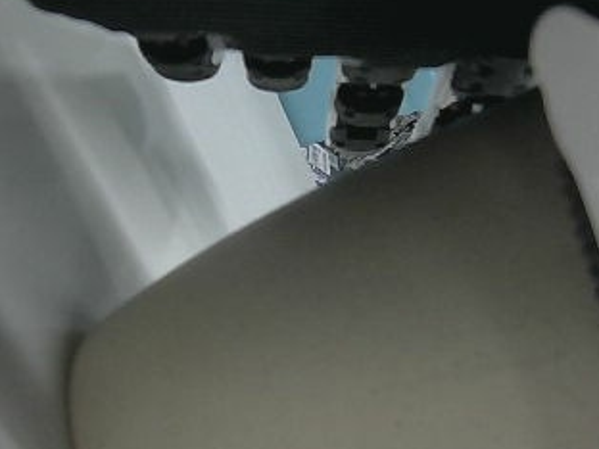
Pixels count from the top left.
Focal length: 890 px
### How long would a straight line from point (110, 365) to point (381, 396) be, in cm? No need to be exact. Leave out the unit.
5

### Which one is less deep in the scene, point (292, 23) or point (167, 405)?
point (292, 23)

### How much depth separates point (438, 421) from point (110, 365), in cm? No need to be exact. Leave out the unit.
3

### What depth would a depth sensor at the camera report for point (381, 396), in cm? No need to be exact. Leave out the unit.
13

### Distance of point (267, 327) from the lens, in cm? No need to be exact. Leave out the unit.
13

### Is distance camera to point (214, 267) smaller than 36 cm? Write 1 for yes and 0 for no.
1

